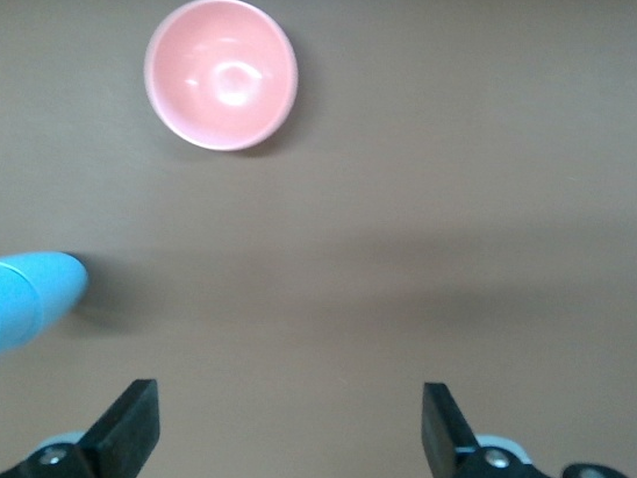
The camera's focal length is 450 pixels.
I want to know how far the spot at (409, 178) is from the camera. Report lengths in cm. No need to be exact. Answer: 48 cm.
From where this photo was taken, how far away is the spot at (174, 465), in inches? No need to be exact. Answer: 21 in.
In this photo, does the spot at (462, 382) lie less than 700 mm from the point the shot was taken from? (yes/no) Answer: Yes.
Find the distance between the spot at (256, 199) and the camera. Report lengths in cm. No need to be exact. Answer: 48 cm.
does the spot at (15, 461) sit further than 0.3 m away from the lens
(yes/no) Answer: Yes.
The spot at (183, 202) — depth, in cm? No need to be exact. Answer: 49 cm.
